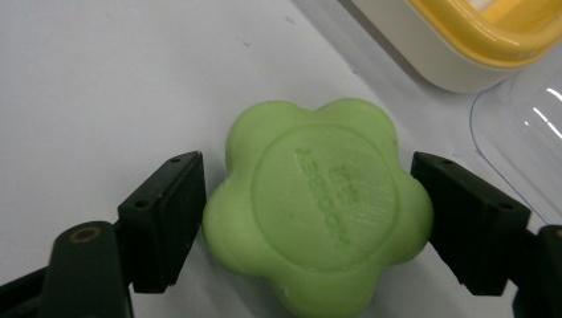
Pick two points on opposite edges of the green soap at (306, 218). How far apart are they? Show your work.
Actual size ≈ 5.7 cm
Edge pixels: (266, 278), (379, 110)
Size in pixels = √((379 − 266)² + (278 − 110)²) = 202 px
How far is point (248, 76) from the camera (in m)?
0.12
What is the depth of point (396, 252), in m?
0.07
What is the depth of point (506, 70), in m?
0.10
